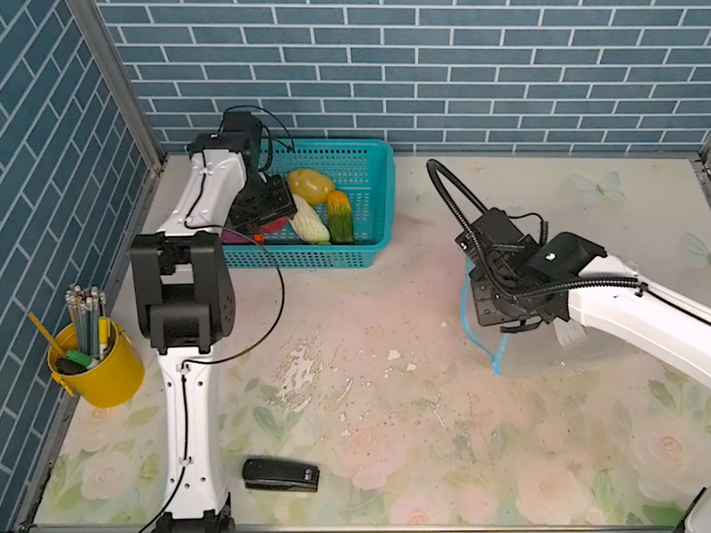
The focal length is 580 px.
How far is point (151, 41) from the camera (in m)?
1.05
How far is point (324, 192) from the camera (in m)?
1.12
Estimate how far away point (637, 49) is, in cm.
107.0
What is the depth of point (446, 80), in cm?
112.3
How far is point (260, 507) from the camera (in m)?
0.81
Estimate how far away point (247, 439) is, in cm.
86.5
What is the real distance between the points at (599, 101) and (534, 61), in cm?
17.1
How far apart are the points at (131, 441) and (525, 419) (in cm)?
58.8
